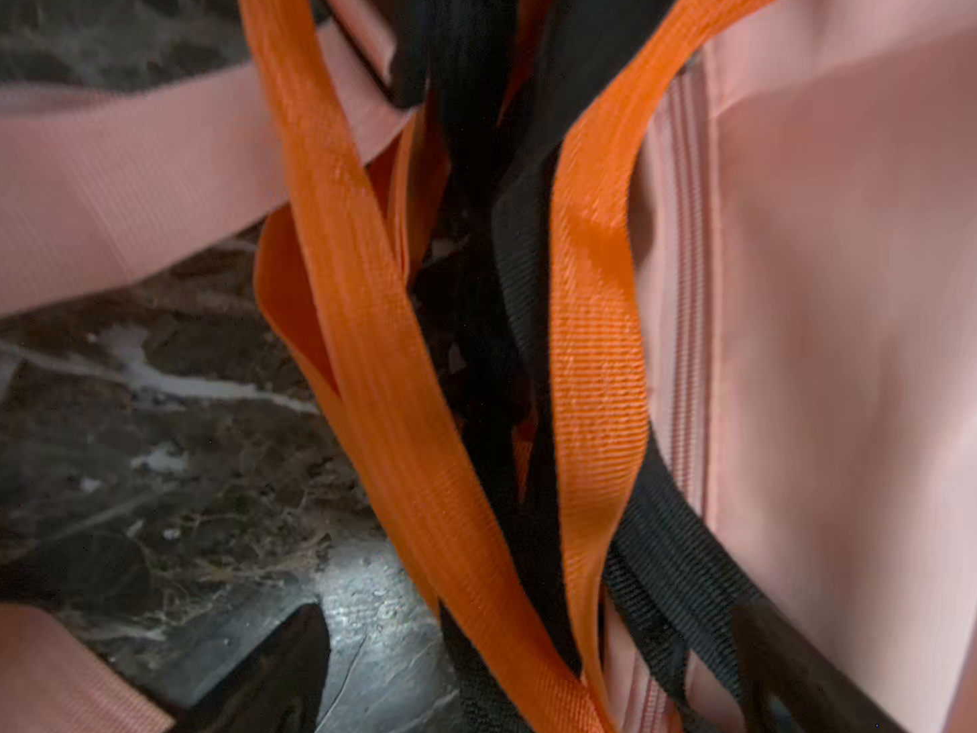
**Which horizontal and vertical shift centers the end effector on the strap at (58, 190)? No need to be exact.**
Left by 0.11 m, then up by 0.08 m

**Distance from the jaw tips to the strap at (58, 190) along the approach axis? No need to be exact.**
0.04 m

